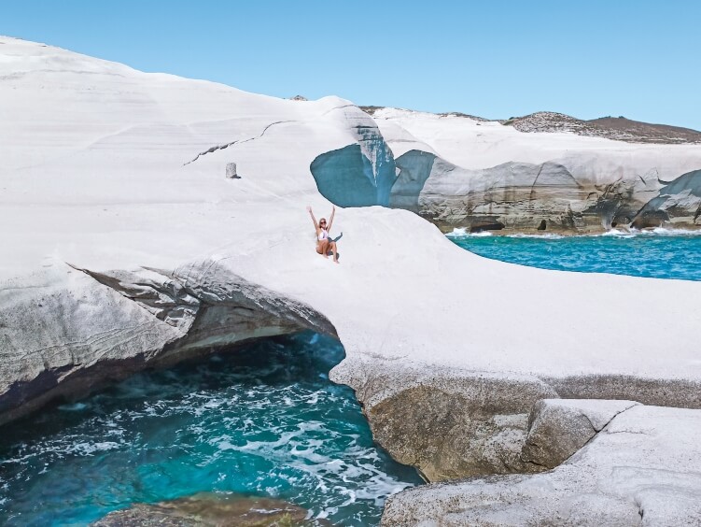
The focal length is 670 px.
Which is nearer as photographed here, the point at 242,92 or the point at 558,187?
the point at 242,92

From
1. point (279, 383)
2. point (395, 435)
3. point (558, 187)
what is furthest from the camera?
point (558, 187)

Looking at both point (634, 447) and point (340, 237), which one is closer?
point (634, 447)

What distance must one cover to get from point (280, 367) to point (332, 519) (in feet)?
15.5

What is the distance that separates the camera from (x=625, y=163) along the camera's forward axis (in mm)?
29609

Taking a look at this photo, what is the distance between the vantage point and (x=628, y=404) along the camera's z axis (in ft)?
20.7

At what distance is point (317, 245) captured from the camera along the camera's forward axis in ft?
33.5

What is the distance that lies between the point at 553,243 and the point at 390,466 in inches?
841

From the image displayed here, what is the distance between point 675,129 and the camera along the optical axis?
53.0 metres

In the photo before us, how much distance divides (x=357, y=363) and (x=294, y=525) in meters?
1.81

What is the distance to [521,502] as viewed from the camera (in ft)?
16.5

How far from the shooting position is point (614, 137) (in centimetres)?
4434

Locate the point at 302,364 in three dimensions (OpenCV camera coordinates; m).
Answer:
(-0.83, 1.78, 11.66)

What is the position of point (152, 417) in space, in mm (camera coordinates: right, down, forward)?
(-2801, 2174, 9414)

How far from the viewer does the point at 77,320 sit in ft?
29.1

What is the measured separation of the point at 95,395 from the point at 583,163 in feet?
83.6

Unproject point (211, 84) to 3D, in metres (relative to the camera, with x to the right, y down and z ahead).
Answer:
(-3.97, -5.10, 18.98)

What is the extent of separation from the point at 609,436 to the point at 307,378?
608 centimetres

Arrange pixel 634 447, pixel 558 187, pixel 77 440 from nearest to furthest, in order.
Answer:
1. pixel 634 447
2. pixel 77 440
3. pixel 558 187

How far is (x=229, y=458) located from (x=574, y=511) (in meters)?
4.82

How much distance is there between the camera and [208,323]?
10.3 meters

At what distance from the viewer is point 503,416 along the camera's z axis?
6.80 meters

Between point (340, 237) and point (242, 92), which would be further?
point (242, 92)
